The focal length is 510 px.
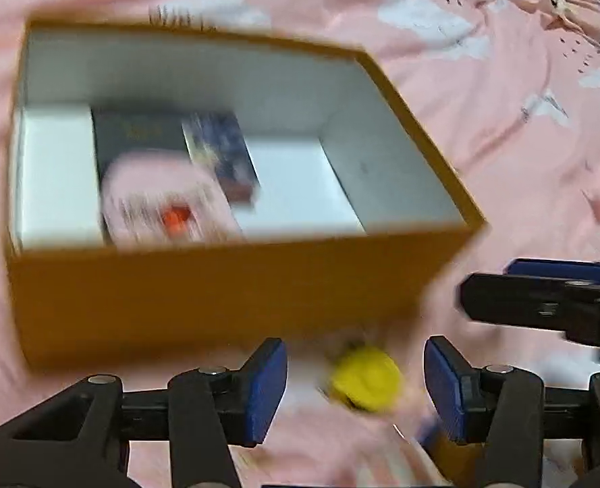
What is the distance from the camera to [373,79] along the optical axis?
0.426 m

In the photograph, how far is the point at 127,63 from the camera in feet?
1.181

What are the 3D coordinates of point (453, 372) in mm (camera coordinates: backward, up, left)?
(-110, -30, -35)

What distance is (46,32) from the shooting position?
12.19 inches

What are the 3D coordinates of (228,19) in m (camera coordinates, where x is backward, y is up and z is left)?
(-0.536, 0.254, 0.087)

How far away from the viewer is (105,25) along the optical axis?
326 mm

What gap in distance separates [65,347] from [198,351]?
87mm

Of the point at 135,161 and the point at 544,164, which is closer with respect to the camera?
the point at 135,161

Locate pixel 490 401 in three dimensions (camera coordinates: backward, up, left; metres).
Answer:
(-0.098, -0.034, -0.040)

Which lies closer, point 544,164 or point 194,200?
point 194,200

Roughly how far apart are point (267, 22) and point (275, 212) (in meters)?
0.269

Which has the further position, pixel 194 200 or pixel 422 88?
pixel 422 88

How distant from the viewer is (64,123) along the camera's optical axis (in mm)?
359

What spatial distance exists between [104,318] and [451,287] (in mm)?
267

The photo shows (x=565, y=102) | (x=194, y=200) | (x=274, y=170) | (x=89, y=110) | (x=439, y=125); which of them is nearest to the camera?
(x=194, y=200)

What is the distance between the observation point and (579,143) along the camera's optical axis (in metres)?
0.662

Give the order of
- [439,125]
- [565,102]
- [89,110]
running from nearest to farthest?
[89,110] → [439,125] → [565,102]

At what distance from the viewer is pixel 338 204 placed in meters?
0.462

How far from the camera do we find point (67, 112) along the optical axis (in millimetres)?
367

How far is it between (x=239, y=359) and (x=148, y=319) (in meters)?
0.087

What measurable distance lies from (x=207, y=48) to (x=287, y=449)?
11.74 inches

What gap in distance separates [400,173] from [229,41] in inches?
6.95

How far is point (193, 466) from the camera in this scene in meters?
0.068
